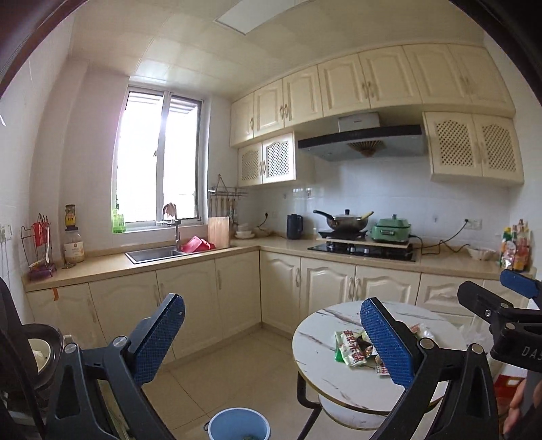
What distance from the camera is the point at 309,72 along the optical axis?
1.691 metres

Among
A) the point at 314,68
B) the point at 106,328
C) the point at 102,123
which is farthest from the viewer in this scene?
the point at 314,68

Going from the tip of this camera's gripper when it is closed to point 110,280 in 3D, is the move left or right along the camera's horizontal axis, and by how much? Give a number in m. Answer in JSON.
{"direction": "left", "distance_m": 1.037}

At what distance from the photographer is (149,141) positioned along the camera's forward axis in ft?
6.289

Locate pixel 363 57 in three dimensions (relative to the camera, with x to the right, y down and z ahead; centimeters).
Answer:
(75.0, -147.4, 129.4)

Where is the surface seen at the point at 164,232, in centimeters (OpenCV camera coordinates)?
(-105.3, -0.6, 195.3)

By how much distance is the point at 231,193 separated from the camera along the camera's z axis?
2.592 meters

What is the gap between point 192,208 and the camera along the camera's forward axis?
235.8 cm

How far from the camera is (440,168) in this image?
117.7 centimetres

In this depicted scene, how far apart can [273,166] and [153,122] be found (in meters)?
1.439

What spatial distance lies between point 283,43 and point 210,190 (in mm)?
1723

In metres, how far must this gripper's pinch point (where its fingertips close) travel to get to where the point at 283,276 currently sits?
1.904

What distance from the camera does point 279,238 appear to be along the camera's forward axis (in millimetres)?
2387

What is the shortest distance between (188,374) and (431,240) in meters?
2.202

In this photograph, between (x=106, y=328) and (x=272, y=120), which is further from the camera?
(x=272, y=120)

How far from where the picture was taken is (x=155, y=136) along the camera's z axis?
1964mm

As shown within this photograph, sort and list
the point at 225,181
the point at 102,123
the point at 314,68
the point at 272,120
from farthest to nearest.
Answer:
1. the point at 225,181
2. the point at 272,120
3. the point at 314,68
4. the point at 102,123

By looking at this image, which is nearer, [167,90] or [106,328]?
[106,328]

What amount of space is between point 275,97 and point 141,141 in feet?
4.857

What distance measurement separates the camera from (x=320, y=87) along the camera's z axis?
64.45 inches

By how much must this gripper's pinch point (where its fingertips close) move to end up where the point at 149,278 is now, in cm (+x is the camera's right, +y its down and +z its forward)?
(-85.3, 27.8, 119.8)

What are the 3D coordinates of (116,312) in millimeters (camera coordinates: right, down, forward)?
(-1045, 526, 1130)

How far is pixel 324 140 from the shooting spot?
1627 millimetres

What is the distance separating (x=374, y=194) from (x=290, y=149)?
93.6 centimetres

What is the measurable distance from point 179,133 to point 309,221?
181.1 centimetres

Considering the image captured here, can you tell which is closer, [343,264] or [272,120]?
[343,264]

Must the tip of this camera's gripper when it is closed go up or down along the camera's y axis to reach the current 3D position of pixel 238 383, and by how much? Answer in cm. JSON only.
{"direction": "down", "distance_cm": 98.3}
